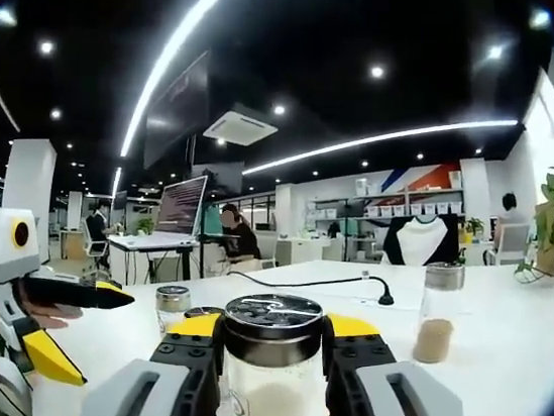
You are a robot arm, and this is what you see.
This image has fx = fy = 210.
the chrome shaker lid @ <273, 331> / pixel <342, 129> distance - 417 centimeters
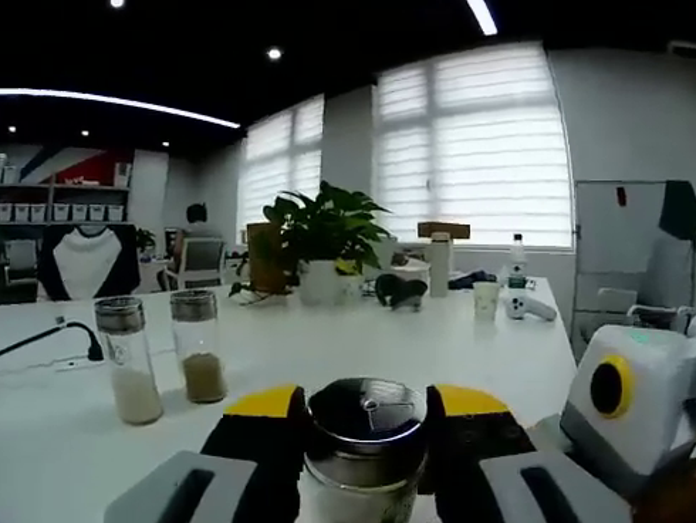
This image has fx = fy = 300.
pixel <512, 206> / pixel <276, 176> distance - 272 centimeters
